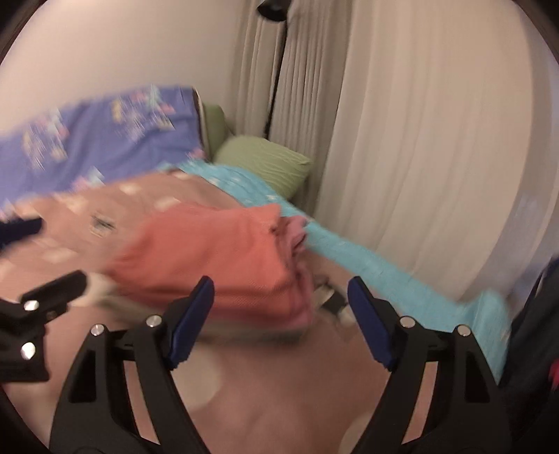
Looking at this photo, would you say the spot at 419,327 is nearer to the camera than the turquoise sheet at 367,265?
yes
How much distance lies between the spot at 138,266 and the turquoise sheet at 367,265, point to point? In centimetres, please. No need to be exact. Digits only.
34
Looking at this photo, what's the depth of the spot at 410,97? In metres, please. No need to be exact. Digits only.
0.45
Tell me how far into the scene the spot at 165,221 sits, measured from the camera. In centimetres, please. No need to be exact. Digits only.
25
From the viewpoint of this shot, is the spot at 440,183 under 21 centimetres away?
no
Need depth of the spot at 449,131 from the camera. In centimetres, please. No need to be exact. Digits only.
38
